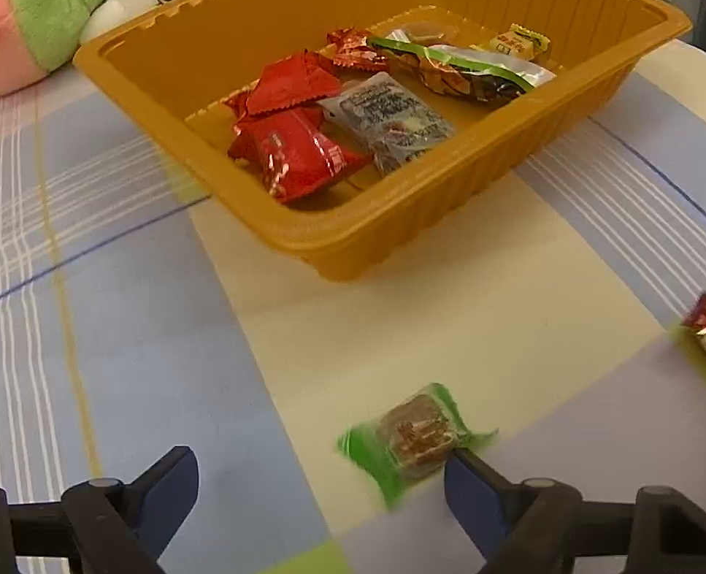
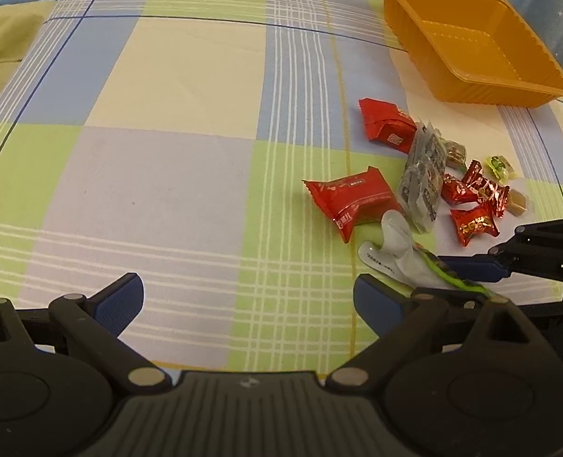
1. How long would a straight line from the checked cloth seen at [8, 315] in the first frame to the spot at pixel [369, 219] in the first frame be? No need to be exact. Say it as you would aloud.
nineteen centimetres
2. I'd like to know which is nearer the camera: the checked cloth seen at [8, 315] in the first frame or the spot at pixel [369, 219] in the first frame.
the spot at pixel [369, 219] in the first frame
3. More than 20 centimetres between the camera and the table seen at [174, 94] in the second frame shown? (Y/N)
Y
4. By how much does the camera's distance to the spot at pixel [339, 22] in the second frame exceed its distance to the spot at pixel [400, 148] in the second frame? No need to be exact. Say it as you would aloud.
eight centimetres
